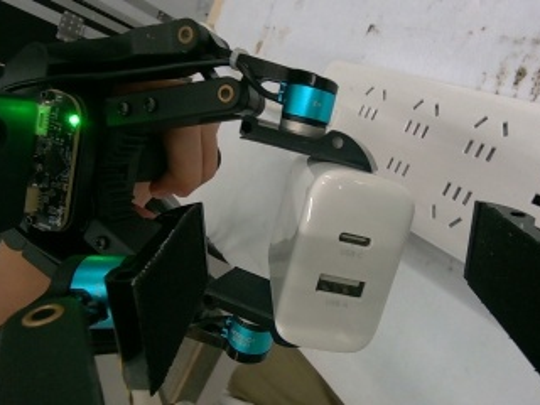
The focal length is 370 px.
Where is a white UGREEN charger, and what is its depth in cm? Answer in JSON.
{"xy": [341, 228], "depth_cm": 7.4}
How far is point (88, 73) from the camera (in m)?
0.101
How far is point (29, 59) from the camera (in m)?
0.107
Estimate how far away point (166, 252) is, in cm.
8.6
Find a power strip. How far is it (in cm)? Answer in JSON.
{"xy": [471, 145], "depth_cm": 19.6}
